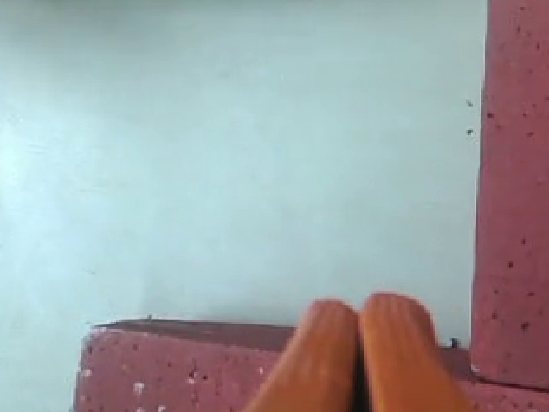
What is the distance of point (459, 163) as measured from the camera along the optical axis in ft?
0.92

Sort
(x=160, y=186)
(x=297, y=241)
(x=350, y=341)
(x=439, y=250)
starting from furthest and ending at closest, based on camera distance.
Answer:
(x=160, y=186) → (x=297, y=241) → (x=439, y=250) → (x=350, y=341)

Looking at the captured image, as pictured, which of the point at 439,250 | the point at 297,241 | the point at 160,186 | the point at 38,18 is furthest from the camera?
the point at 38,18

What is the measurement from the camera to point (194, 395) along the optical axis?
0.26 meters

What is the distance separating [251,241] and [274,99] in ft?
0.17

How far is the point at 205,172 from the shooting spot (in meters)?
0.32

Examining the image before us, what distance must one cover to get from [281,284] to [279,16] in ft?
0.32

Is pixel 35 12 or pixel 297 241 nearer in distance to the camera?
pixel 297 241

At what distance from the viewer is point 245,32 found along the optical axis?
1.039 ft

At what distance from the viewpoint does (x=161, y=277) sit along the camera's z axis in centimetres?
33.0

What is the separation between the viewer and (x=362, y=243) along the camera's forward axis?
0.964 ft

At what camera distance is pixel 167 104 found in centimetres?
33.1

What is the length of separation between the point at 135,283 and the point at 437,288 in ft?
0.39

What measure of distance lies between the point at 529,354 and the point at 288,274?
0.11 m

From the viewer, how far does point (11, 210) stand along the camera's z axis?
36.3 centimetres

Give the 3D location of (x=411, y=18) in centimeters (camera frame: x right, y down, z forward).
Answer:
(4.7, -6.5, 28.8)

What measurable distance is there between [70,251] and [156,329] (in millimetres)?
77

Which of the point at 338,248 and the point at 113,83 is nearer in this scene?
the point at 338,248

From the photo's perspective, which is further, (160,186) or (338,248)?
(160,186)

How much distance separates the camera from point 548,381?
0.21 meters

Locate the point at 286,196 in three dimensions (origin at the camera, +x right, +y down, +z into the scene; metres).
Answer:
(0.004, -0.003, 0.307)

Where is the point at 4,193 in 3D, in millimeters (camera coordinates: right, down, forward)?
(-109, -6, 365)

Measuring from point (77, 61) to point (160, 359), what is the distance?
13.9 cm
